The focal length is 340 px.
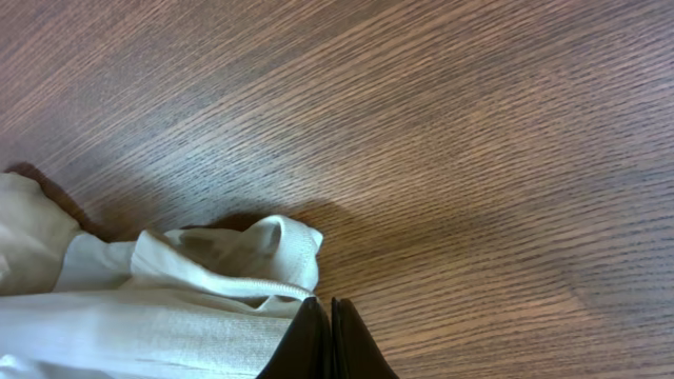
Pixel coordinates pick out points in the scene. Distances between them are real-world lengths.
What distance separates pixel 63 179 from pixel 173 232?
91mm

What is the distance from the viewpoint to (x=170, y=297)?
17.0 centimetres

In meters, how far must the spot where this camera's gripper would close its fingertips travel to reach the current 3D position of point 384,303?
0.074

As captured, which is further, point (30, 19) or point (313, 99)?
point (30, 19)

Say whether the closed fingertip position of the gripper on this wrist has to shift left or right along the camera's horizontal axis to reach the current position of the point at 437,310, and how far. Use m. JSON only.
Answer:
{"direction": "right", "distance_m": 0.047}

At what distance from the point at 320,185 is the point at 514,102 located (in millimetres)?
89

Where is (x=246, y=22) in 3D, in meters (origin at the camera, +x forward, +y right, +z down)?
(0.163, -0.042, -0.079)

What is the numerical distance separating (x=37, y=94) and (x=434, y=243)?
251 mm

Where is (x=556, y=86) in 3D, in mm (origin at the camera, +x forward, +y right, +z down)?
(129, 85, -39)

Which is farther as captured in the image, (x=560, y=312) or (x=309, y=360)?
(x=560, y=312)

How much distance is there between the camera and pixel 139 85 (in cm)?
18.7

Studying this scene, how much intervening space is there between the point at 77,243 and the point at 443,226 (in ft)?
0.712

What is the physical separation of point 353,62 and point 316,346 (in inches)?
4.77

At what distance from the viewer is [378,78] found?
0.148m

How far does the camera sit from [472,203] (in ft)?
0.472

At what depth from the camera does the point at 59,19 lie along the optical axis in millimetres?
197

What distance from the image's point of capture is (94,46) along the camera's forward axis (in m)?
0.192

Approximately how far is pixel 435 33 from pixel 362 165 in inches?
2.46

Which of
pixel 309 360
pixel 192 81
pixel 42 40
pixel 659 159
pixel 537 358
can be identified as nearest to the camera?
pixel 309 360

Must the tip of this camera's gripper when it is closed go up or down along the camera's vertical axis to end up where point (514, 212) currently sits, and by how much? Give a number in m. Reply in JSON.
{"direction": "up", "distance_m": 0.025}

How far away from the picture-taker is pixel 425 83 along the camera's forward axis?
0.143 metres

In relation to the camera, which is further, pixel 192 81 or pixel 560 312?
pixel 192 81

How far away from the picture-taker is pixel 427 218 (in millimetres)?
150

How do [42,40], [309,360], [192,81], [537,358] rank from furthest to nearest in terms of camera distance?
[42,40] → [192,81] → [537,358] → [309,360]

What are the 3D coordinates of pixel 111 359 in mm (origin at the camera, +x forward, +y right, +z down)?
(168, -110, 85)

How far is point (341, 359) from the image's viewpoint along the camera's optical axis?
2.48 inches

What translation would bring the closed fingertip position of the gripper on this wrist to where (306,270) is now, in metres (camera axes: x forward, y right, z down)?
(0.067, -0.013, 0.004)
